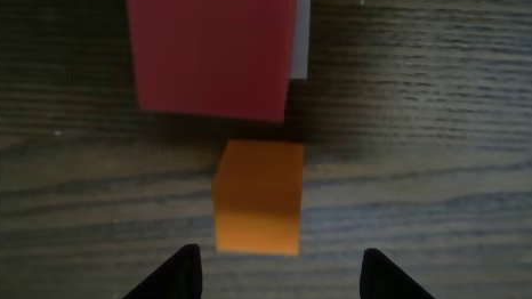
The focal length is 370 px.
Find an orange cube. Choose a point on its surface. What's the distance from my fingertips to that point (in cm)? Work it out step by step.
Where the fingertips would meet: at (277, 270), depth ≈ 9.6 cm
Orange cube: at (257, 182), depth ≈ 10.5 cm
Ahead = object depth - fingertip depth = 10.5 - 9.6 = 0.9 cm
Right of the fingertips ≈ -0.6 cm
Down from the fingertips ≈ -2.2 cm
Straight-line distance = √(ahead² + right² + down²) = √(0.9² + (-0.6)² + (-2.2)²) = 2.5 cm
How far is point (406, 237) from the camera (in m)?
0.14
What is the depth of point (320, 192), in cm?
13.3
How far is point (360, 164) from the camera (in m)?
0.13
